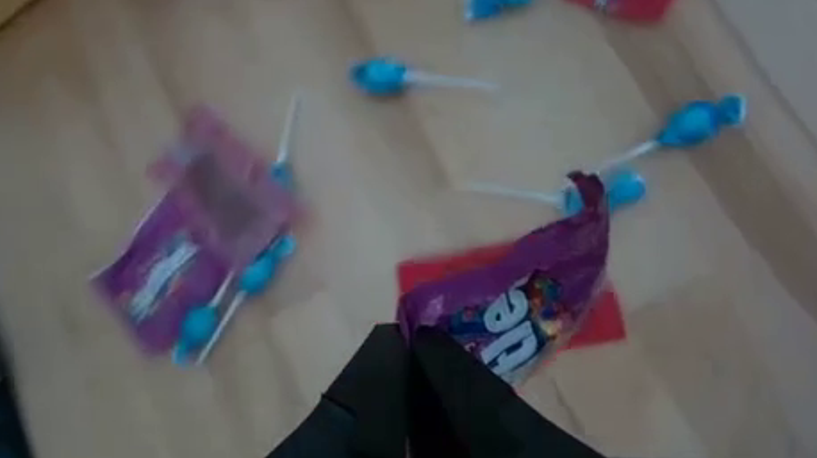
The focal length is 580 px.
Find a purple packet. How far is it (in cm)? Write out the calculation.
Pixel: (168, 271)
Edge pixels: (125, 320), (197, 236)
Apparent size = sqrt((197 - 125)**2 + (320 - 236)**2) = 111 px
Actual size ~ 7.3 cm
Depth = focal length * actual size / apparent size = 580 * 7.3 / 111 = 38.1 cm
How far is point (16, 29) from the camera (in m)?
0.446
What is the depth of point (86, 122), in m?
0.415
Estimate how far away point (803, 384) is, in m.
0.270
